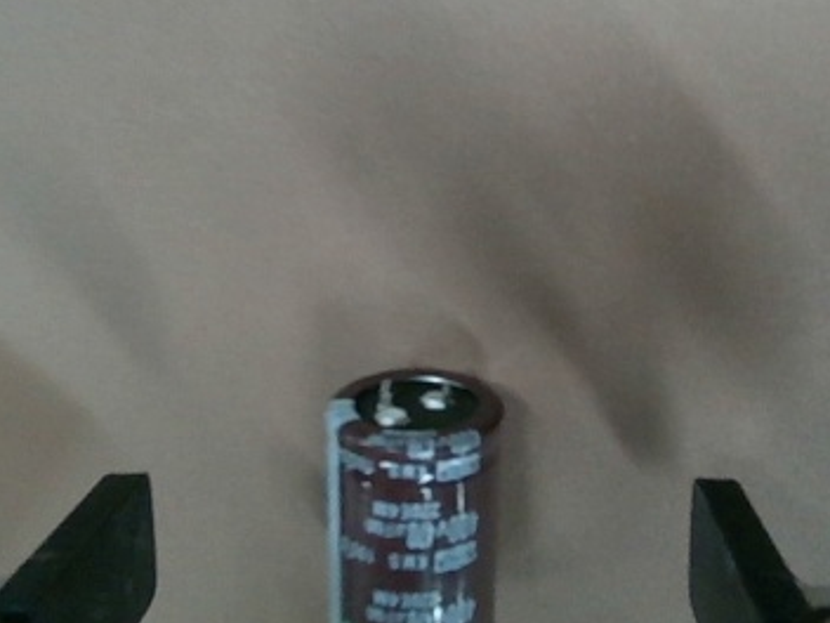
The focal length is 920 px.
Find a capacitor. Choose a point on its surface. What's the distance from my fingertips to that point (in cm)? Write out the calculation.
Where the fingertips would meet: at (421, 528), depth ~ 16.4 cm
Capacitor: at (411, 449), depth ~ 14.8 cm
Forward = object depth - fingertip depth = 14.8 - 16.4 = -1.6 cm
Right of the fingertips ~ -0.1 cm
Down from the fingertips ~ -1.9 cm
Total distance = sqrt(forward**2 + right**2 + down**2) = sqrt((-1.6)**2 + (-0.1)**2 + (-1.9)**2) = 2.5 cm
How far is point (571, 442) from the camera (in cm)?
17.0
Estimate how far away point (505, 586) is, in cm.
17.9
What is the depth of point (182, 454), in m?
0.189
